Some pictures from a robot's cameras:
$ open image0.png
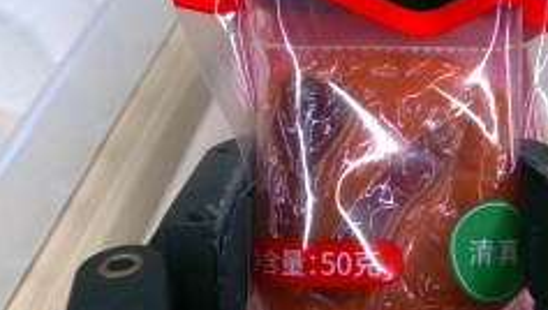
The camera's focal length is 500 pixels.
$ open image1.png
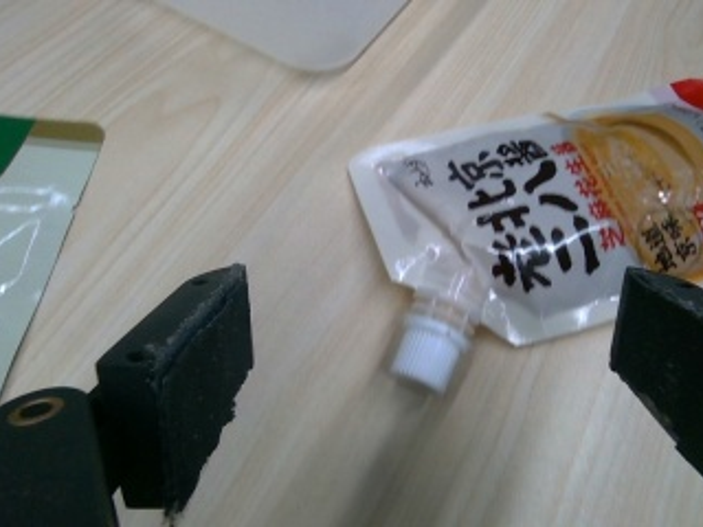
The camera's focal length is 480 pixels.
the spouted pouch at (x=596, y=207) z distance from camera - 15.3 centimeters
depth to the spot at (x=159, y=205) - 17.7 centimeters
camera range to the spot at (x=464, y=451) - 13.8 centimeters
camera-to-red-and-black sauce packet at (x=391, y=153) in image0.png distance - 8.4 centimeters
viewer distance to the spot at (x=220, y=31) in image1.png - 21.4 centimeters
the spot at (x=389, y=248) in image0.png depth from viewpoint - 8.3 centimeters
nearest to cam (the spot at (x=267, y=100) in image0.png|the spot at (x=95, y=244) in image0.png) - the spot at (x=267, y=100) in image0.png
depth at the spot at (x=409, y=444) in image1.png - 13.9 centimeters
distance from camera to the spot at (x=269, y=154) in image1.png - 18.6 centimeters
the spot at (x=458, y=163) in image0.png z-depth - 8.3 centimeters
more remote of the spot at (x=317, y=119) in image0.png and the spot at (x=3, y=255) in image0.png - the spot at (x=3, y=255) in image0.png
